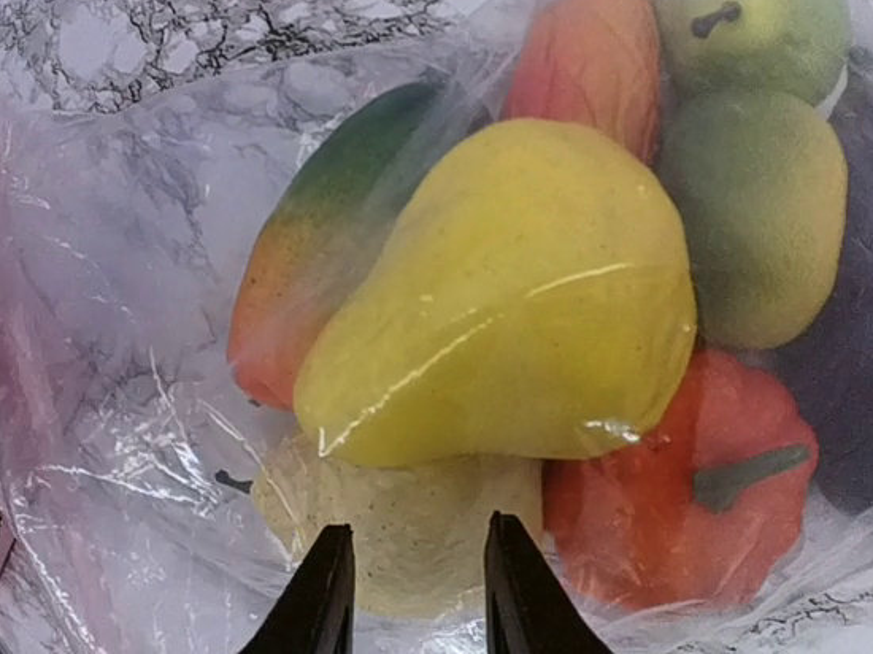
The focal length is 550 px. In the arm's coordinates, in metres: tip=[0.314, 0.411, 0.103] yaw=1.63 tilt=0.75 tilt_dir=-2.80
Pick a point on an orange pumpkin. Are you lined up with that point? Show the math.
Orange pumpkin: pixel (673, 496)
Where the gripper would land, going straight down: (443, 518)
Offset right in the image ~ 0.053 m
Offset up in the image ~ 0.003 m
Image right, in the arm's axes = (cos(yaw), sin(yaw)) = (cos(1.63), sin(1.63)) = (-0.059, 0.998)
Image up, in the arm's axes = (-sin(yaw), cos(yaw)) = (-0.998, -0.059)
Move = offset right * image right + offset up * image up = 0.053 * (-0.059, 0.998) + 0.003 * (-0.998, -0.059) = (-0.006, 0.053) m
Target = tip + move = (0.314, 0.411) + (-0.006, 0.053) = (0.308, 0.464) m
Distance to move = sqrt((-0.006)**2 + 0.053**2) = 0.053 m
Lined up (within 0.02 m)? 0.053 >= 0.02, so no
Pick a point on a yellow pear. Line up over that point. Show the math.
Yellow pear: pixel (499, 291)
Where the gripper would land, going straight down: (443, 518)
Offset right in the image ~ 0.018 m
Offset up in the image ~ 0.044 m
Image right, in the arm's axes = (cos(yaw), sin(yaw)) = (cos(1.63), sin(1.63)) = (-0.059, 0.998)
Image up, in the arm's axes = (-sin(yaw), cos(yaw)) = (-0.998, -0.059)
Move = offset right * image right + offset up * image up = 0.018 * (-0.059, 0.998) + 0.044 * (-0.998, -0.059) = (-0.045, 0.015) m
Target = tip + move = (0.314, 0.411) + (-0.045, 0.015) = (0.269, 0.426) m
Distance to move = sqrt((-0.045)**2 + 0.015**2) = 0.047 m
Lined up before the move (within 0.02 m)? 0.047 >= 0.02, so no
